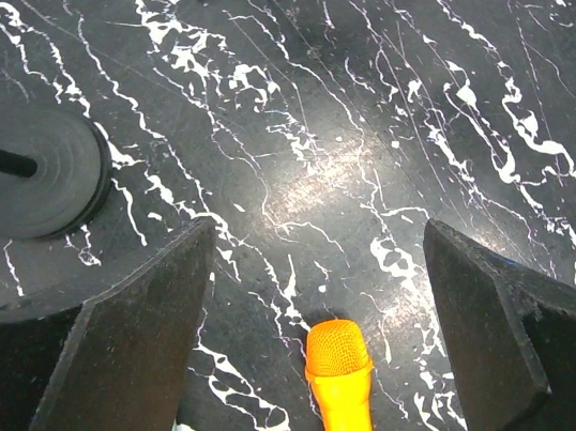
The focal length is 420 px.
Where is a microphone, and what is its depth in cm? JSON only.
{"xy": [337, 358], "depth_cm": 29.3}
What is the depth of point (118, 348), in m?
0.082
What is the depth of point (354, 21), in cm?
38.0
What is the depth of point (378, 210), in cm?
35.5
